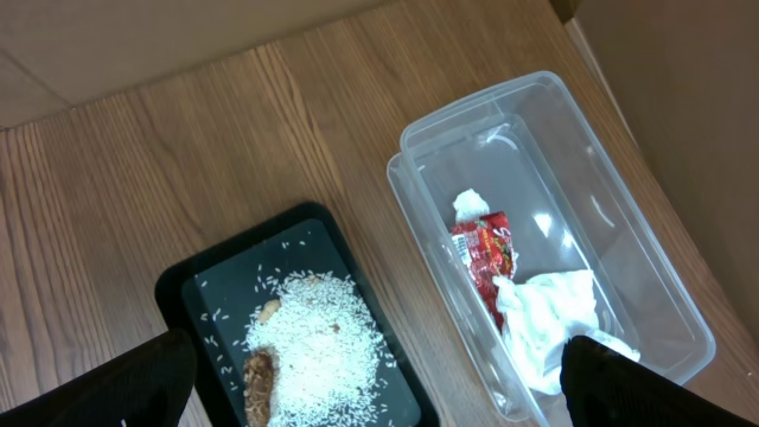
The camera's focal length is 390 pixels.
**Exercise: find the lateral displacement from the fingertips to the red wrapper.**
0.108 m to the right

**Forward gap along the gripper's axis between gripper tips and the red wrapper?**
0.286 m

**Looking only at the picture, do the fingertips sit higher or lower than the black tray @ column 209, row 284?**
lower

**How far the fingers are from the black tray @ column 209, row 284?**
0.355 m

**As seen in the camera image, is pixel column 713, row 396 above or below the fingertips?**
below

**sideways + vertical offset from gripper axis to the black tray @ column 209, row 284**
0.179 m to the left, then 0.169 m down

